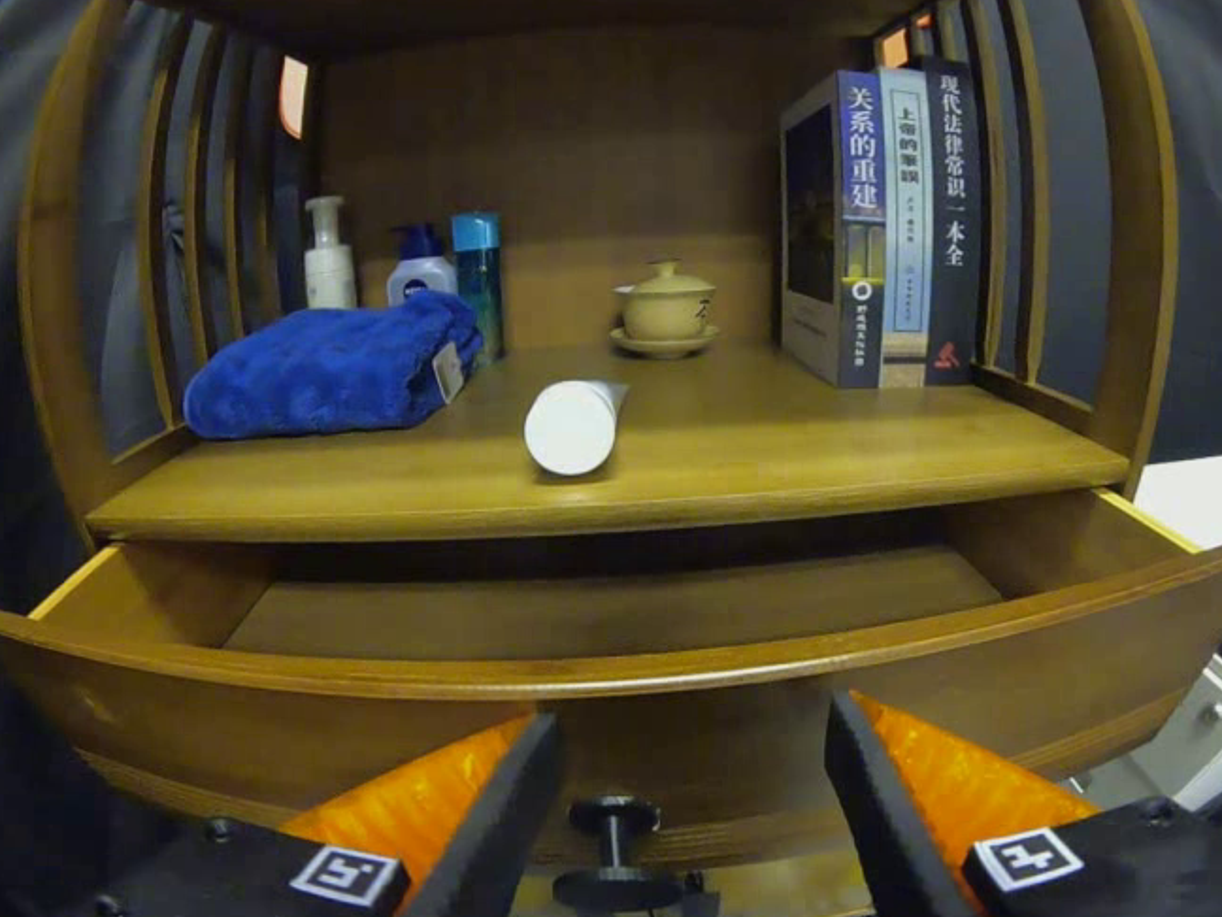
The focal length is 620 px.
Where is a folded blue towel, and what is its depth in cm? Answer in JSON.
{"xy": [332, 368], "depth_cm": 31.5}
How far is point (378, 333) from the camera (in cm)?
36.3
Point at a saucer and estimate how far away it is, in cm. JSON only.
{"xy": [666, 348], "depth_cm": 49.4}
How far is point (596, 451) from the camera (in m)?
0.255
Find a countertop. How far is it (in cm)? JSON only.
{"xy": [781, 466], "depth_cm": 27.3}
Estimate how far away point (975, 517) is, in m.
0.391
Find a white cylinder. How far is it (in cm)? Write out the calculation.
Position in the image: (574, 425)
Endpoints: (525, 419), (615, 437)
Apparent size = sqrt((615 - 525)^2 + (437 - 419)^2) = 92 px
Physical size: about 3.9 cm
Depth = focal length * physical size / apparent size = 620 * 3.9 / 92 = 26.3 cm
